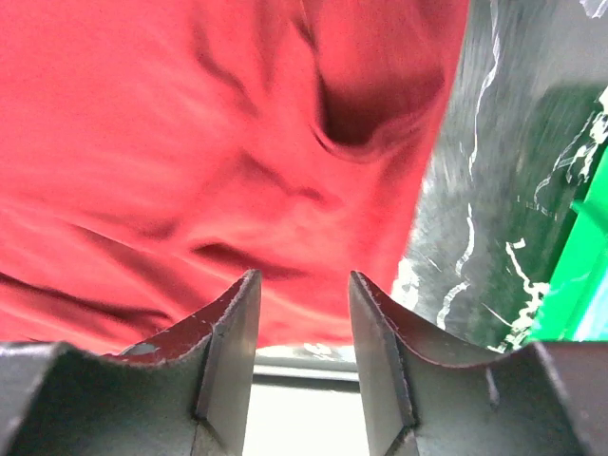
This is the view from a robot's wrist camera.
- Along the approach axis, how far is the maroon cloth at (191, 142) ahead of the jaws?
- 10.7 cm
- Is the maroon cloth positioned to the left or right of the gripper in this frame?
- Left
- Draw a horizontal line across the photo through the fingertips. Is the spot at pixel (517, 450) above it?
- No
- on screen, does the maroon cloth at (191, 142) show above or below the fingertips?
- Above
